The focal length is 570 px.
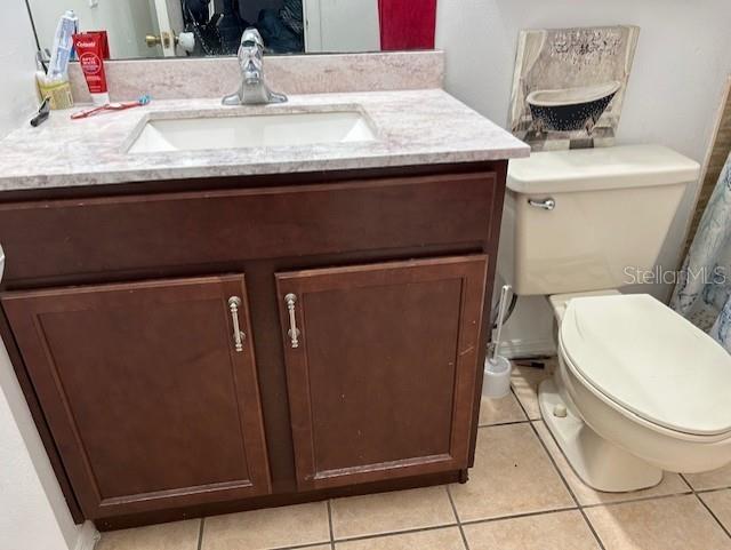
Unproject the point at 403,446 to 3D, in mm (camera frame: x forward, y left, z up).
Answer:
(1305, -88, -393)

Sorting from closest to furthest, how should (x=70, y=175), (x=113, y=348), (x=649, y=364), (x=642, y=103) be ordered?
(x=70, y=175) < (x=113, y=348) < (x=649, y=364) < (x=642, y=103)

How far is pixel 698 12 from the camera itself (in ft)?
4.66

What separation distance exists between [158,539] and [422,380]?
0.74 m

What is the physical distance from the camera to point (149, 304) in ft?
3.37

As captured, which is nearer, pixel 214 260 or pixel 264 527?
pixel 214 260

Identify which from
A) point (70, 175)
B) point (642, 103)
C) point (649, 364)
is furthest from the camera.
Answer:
point (642, 103)

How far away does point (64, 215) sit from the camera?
3.05ft

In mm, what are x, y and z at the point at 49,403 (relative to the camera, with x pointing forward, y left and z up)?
(1089, 604, -245)

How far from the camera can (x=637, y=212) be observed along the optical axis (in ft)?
4.62

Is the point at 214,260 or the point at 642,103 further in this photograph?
the point at 642,103

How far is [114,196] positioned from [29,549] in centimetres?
82

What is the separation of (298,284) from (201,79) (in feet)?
2.16

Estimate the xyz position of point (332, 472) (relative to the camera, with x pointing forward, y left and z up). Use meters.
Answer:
(1.30, 0.07, -0.45)

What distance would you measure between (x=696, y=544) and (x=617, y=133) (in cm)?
104

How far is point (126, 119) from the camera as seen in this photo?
1.23 m

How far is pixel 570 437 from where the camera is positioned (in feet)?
5.15

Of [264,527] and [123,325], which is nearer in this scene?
[123,325]

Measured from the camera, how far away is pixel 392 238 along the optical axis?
3.45 feet

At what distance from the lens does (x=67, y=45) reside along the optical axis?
127 cm

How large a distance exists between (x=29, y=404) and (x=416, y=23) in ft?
3.99

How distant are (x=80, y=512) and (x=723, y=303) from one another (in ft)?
5.78

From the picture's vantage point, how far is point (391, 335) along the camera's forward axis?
1.15 meters
